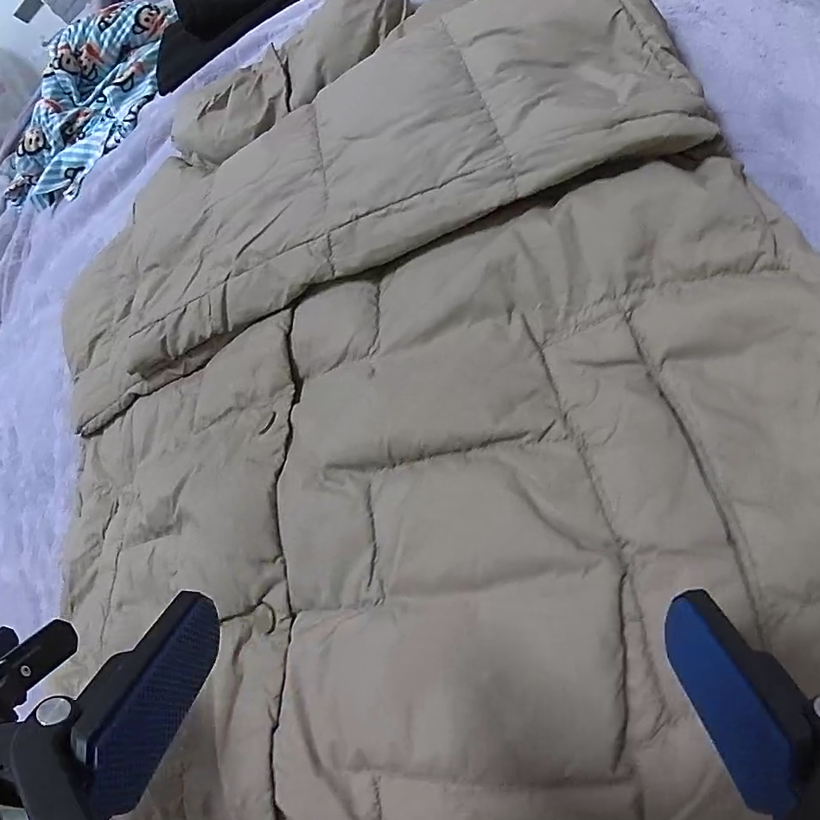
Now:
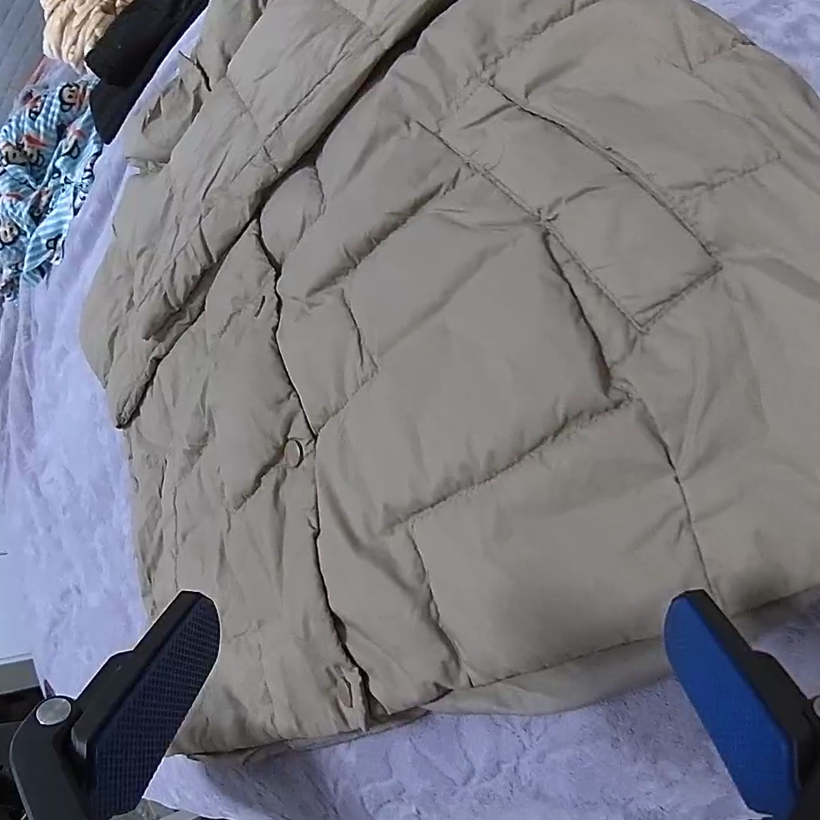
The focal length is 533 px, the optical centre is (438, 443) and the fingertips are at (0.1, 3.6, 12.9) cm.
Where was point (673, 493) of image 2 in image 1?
out of view
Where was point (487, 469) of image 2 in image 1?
[474, 778]
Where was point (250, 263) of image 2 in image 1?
[268, 362]
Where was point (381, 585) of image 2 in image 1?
[333, 810]
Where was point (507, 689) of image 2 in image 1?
out of view
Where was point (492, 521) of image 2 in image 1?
out of view
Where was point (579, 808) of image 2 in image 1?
out of view
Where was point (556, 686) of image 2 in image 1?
out of view
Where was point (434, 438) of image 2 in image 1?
[429, 721]
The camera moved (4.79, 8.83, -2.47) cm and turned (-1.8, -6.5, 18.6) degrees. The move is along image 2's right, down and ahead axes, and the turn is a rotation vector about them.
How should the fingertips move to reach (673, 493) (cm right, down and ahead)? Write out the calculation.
Match in image 1: out of view, so can't triangulate
Estimated depth ≈ 14.5 cm
Right of the camera ≈ 6.9 cm
Down from the camera ≈ 1.5 cm
From the fingertips = (right, down, depth) − fingertips = (6.9, 1.5, 14.5) − (0.1, 3.6, 12.9) = (6.8, -2.1, 1.6) cm
If I closed now, would that point be between the fingertips? no
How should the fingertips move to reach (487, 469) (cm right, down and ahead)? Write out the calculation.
Match in image 1: (474, 778)
Lens distortion: too large to triangulate
Estimated depth ≈ 18.1 cm
Right of the camera = (x − centre x) × depth ÷ focal length = (487 − 438) × 18.1 ÷ 533 = 1.7 cm
Down from the camera = (y − centre y) × depth ÷ focal length = (469 − 443) × 18.1 ÷ 533 = 0.9 cm
From the fingertips = (right, down, depth) − fingertips = (1.7, 0.9, 18.1) − (0.1, 3.6, 12.9) = (1.6, -2.7, 5.2) cm
If I closed now, would that point be between the fingertips? no
